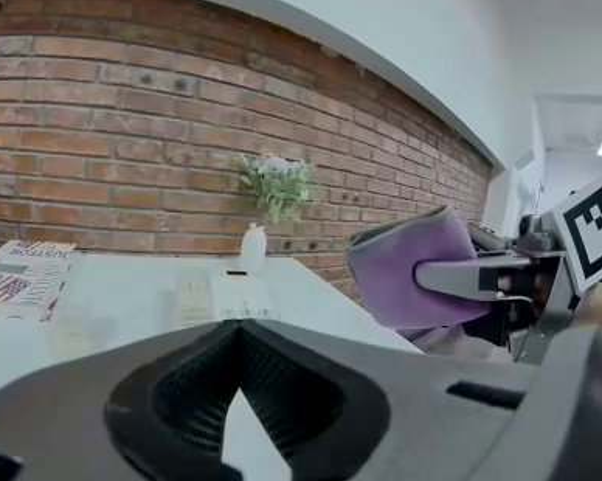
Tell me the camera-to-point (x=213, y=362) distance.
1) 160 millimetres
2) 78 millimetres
2)
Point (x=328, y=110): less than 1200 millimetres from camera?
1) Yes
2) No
1)
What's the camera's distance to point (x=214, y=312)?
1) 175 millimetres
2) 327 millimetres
2)
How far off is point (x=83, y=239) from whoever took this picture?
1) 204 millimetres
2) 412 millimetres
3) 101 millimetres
2)
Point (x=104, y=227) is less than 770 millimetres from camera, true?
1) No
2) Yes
2)
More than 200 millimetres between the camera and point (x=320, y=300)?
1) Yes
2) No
1)
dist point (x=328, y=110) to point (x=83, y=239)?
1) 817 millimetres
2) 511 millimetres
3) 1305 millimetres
1)
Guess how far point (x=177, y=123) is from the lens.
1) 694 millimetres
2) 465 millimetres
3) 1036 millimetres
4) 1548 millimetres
2)
